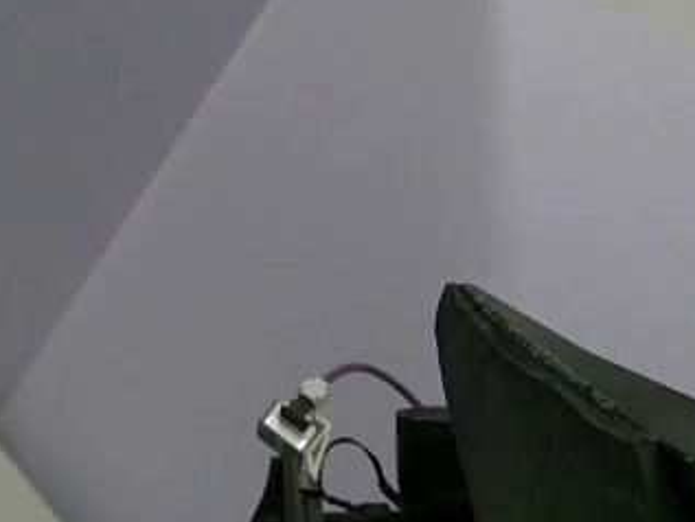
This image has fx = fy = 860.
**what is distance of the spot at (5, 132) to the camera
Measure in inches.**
36.1

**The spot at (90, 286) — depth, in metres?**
1.166

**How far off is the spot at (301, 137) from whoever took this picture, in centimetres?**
108.8

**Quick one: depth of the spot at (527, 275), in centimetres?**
95.4

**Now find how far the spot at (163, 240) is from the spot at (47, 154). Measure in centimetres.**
21.2

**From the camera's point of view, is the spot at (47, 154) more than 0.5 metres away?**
Yes

